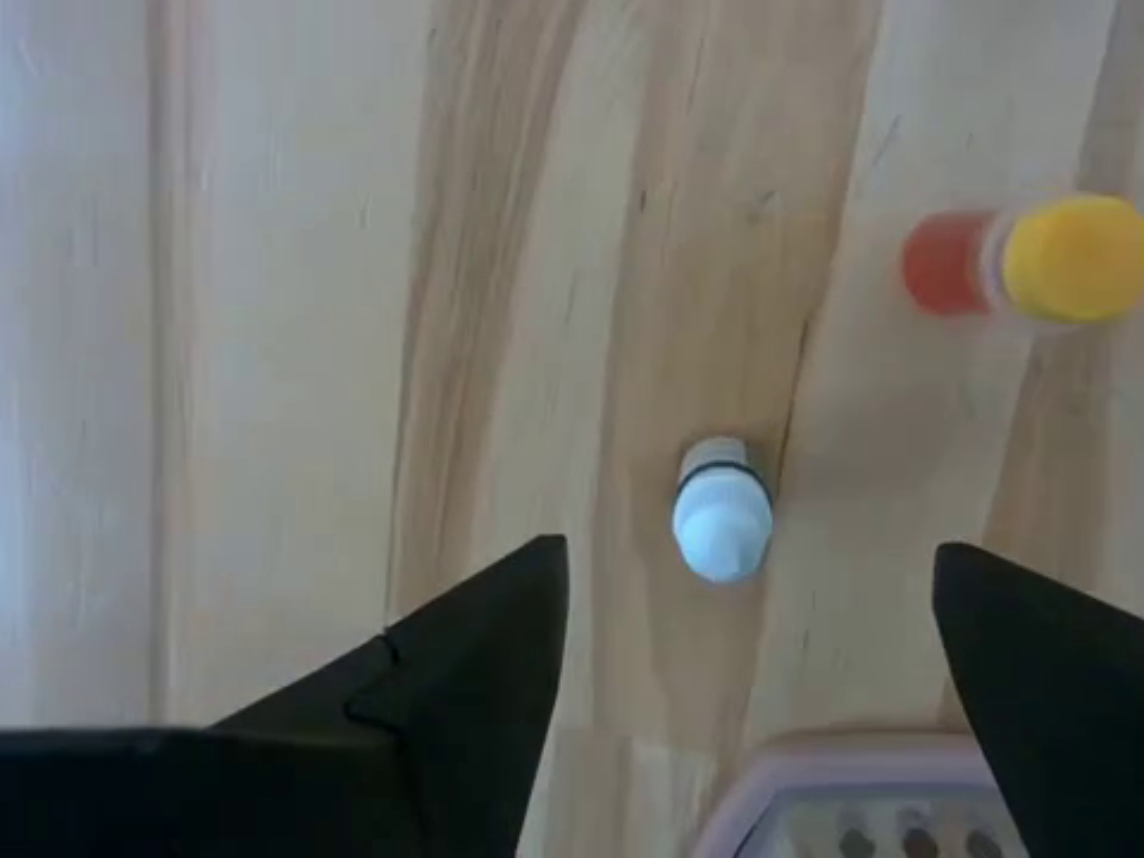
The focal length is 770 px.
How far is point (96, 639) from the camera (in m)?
0.184
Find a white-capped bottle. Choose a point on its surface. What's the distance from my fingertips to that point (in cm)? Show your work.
Where the fingertips would meet: at (755, 571), depth ≈ 11.0 cm
White-capped bottle: at (723, 506), depth ≈ 12.9 cm
Ahead = object depth - fingertip depth = 12.9 - 11.0 = 1.9 cm
Right of the fingertips ≈ -0.3 cm
Down from the fingertips ≈ -0.7 cm
Straight-line distance = √(ahead² + right² + down²) = √(1.9² + (-0.3)² + (-0.7)²) = 2.0 cm
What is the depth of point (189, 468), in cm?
17.3
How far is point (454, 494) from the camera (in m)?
0.172
